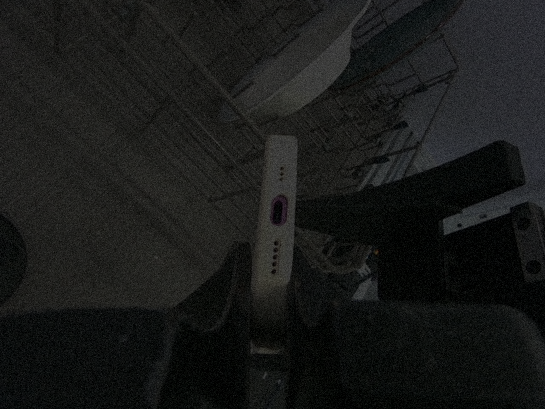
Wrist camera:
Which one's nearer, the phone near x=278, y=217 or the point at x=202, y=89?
The phone near x=278, y=217, it seems.
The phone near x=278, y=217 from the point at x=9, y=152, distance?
I get 0.344m.
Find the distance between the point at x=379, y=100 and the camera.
It's roughly 0.635m from the lens.
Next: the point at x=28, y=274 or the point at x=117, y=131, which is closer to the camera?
The point at x=28, y=274, by the look of it.
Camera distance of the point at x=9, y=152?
I'd estimate 0.325m.
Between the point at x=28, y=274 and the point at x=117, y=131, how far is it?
Around 0.176m.
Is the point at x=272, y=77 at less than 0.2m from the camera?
no
